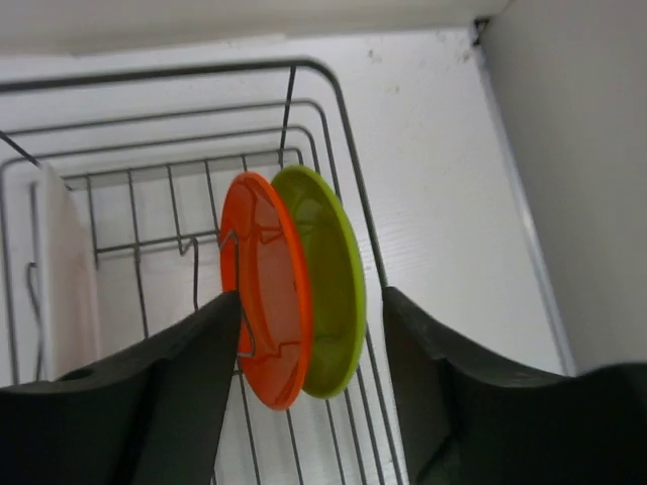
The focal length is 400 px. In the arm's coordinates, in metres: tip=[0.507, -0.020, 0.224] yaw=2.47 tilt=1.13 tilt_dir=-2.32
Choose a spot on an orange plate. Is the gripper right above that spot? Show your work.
Orange plate: at (273, 273)
Spot straight below the gripper: (299, 309)
Gap right in the image ≈ -0.012 m
Gap up in the image ≈ 0.025 m
Image right, in the arm's axes = (cos(yaw), sin(yaw)) = (cos(2.47), sin(2.47)) = (-0.783, 0.622)
Image up, in the arm's axes = (-sin(yaw), cos(yaw)) = (-0.622, -0.783)
Move = gap right × image right + gap up × image up = -0.012 × (-0.783, 0.622) + 0.025 × (-0.622, -0.783) = (-0.006, -0.027) m
New position = tip + move = (0.507, -0.020) + (-0.006, -0.027) = (0.501, -0.047) m
Length of the move = √((-0.006)² + (-0.027)²) = 0.028 m
Lined up (within 0.02 m)? 0.028 ≥ 0.02, so no
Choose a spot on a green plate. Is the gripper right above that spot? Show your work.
Green plate: at (327, 234)
Spot straight below the gripper: (299, 309)
Gap right in the image ≈ 0.018 m
Gap up in the image ≈ 0.045 m
Image right, in the arm's axes = (cos(yaw), sin(yaw)) = (cos(2.47), sin(2.47)) = (-0.783, 0.622)
Image up, in the arm's axes = (-sin(yaw), cos(yaw)) = (-0.622, -0.783)
Move = gap right × image right + gap up × image up = 0.018 × (-0.783, 0.622) + 0.045 × (-0.622, -0.783) = (-0.042, -0.024) m
New position = tip + move = (0.507, -0.020) + (-0.042, -0.024) = (0.465, -0.044) m
Length of the move = √((-0.042)² + (-0.024)²) = 0.048 m
Lined up (within 0.02 m)? 0.048 ≥ 0.02, so no
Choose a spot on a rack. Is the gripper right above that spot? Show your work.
Rack: at (149, 152)
Spot straight below the gripper: (299, 309)
Gap right in the image ≈ -0.119 m
Gap up in the image ≈ 0.145 m
Image right, in the arm's axes = (cos(yaw), sin(yaw)) = (cos(2.47), sin(2.47)) = (-0.783, 0.622)
Image up, in the arm's axes = (-sin(yaw), cos(yaw)) = (-0.622, -0.783)
Move = gap right × image right + gap up × image up = -0.119 × (-0.783, 0.622) + 0.145 × (-0.622, -0.783) = (0.003, -0.188) m
New position = tip + move = (0.507, -0.020) + (0.003, -0.188) = (0.510, -0.208) m
Length of the move = √(0.003² + (-0.188)²) = 0.188 m
Lined up (within 0.02 m)? 0.188 ≥ 0.02, so no
